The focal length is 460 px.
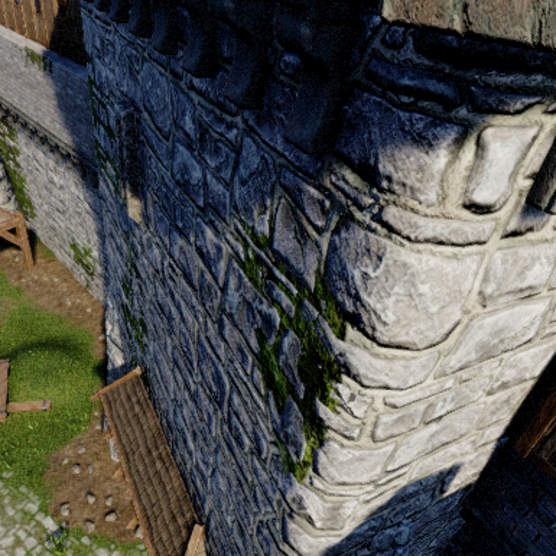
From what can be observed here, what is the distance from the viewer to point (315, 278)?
347 cm

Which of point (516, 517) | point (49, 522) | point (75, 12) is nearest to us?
point (516, 517)

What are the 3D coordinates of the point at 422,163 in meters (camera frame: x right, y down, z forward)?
(0.76, -0.60, 2.50)

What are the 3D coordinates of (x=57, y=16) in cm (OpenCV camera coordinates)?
(-724, -848, 1570)

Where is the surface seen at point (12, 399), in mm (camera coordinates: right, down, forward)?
(-9614, 4423, 16383)

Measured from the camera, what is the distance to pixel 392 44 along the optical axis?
8.08ft

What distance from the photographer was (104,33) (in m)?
7.96

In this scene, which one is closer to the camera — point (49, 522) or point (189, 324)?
point (189, 324)

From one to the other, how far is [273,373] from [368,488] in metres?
1.39

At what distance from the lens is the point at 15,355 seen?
1805 cm

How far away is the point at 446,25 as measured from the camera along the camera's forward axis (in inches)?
67.8

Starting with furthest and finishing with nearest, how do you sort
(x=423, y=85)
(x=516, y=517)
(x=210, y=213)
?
(x=516, y=517), (x=210, y=213), (x=423, y=85)

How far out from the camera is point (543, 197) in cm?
267

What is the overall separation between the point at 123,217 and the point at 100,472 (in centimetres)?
964

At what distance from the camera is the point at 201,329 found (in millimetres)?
6198

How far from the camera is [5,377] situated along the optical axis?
16.9 metres

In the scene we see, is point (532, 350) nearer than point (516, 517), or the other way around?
point (532, 350)

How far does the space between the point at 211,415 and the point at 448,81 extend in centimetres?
542

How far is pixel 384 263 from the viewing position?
2.86 m

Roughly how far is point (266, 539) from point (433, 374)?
337cm

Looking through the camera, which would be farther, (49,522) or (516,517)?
(49,522)

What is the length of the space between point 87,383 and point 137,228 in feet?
37.6

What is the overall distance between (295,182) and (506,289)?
1.70 meters
